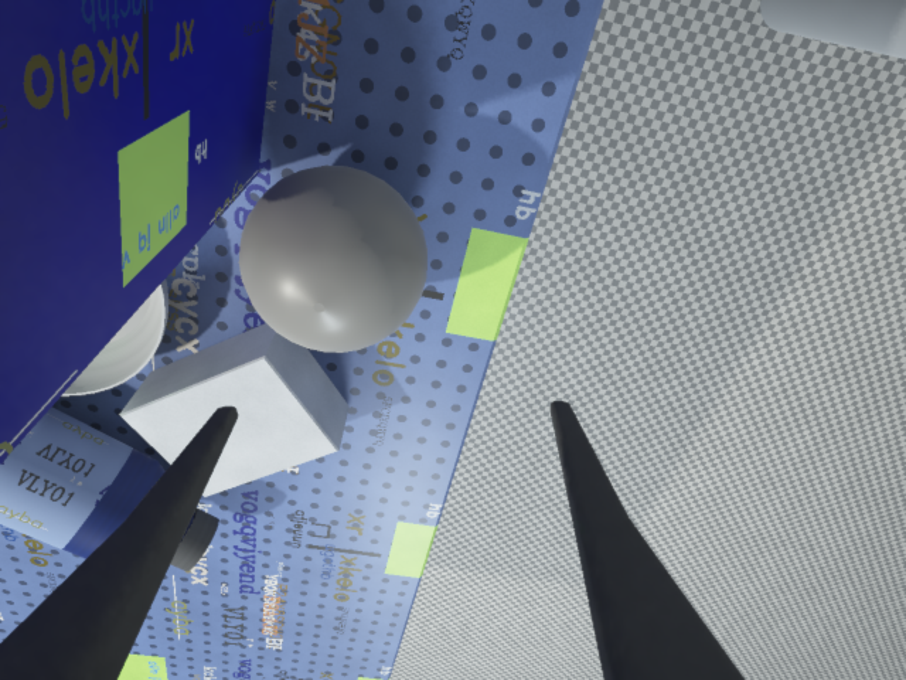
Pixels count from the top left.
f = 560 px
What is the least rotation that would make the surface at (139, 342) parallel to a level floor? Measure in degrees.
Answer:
~48 deg
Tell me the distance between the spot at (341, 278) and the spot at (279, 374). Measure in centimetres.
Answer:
~8.0 cm
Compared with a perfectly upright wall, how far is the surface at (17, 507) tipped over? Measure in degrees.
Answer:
~75 deg
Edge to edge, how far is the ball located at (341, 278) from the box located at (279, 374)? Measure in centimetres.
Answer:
~2.2 cm
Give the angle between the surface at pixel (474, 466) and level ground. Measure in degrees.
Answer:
~0 deg
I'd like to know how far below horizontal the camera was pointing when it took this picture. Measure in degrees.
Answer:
~56 deg
